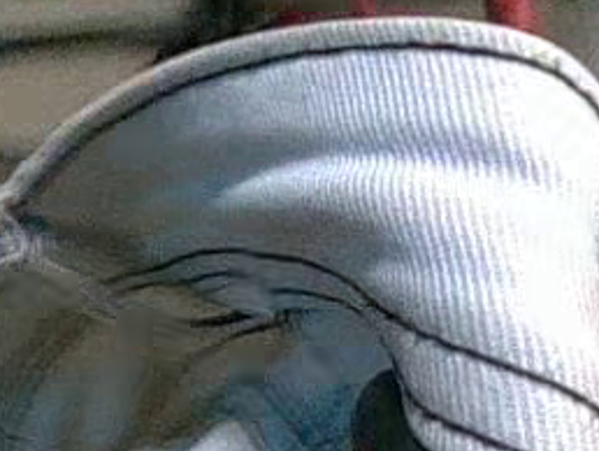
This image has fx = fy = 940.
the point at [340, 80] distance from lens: 3.1 inches
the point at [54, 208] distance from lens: 4.5 inches
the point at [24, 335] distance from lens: 5.1 inches
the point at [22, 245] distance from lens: 4.7 inches
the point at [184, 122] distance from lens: 3.6 inches
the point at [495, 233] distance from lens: 2.7 inches
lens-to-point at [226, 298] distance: 4.4 inches
